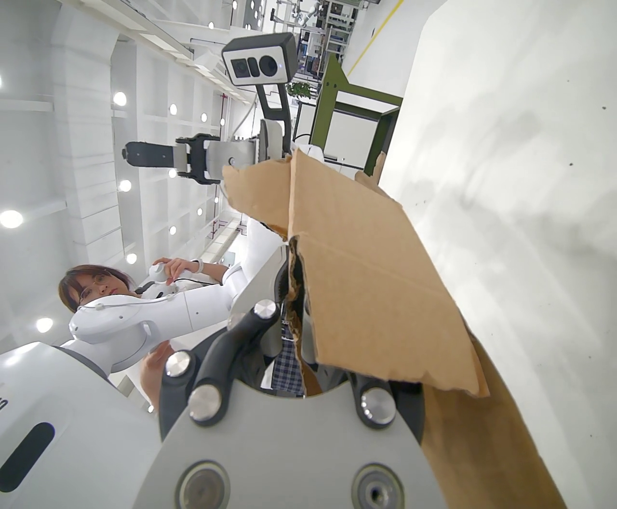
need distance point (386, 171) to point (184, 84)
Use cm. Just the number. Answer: 672.2
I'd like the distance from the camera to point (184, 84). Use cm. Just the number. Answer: 527.6
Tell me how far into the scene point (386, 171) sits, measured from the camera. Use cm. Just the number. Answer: 53.4
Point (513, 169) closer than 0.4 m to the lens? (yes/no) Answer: Yes
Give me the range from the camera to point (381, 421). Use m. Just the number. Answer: 0.053
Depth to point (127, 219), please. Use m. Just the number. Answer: 4.520
